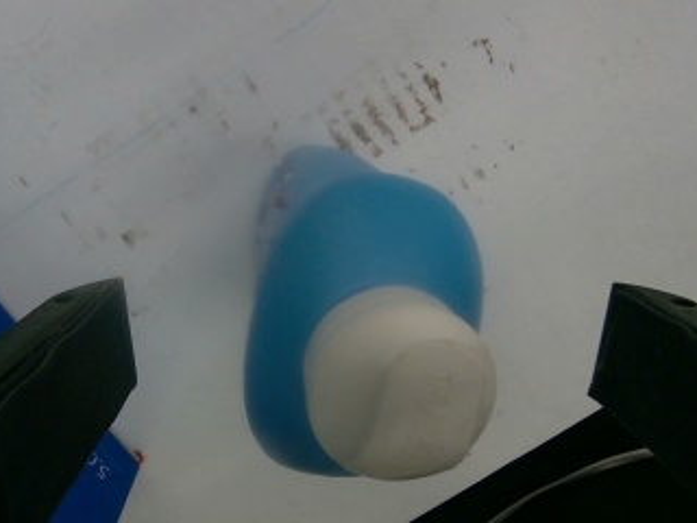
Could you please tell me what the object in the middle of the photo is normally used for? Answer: It is a bottle, normally used for holding and dispensing a liquid.
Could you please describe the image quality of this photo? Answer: The photo is rather dim and slightly hazy, with soft detail and muted contrast.
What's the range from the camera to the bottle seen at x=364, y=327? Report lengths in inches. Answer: 3.0
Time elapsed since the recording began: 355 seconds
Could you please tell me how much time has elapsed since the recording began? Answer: 355 seconds have elapsed since the recording began.
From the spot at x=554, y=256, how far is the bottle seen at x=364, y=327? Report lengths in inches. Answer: 9.6
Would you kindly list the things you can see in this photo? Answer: I can see a blue bottle with a white cap, two dark gripper jaws, a blue item with white printing at the left edge, a dark object with a pale curved line at the lower right, and a pale surface with brown marks.
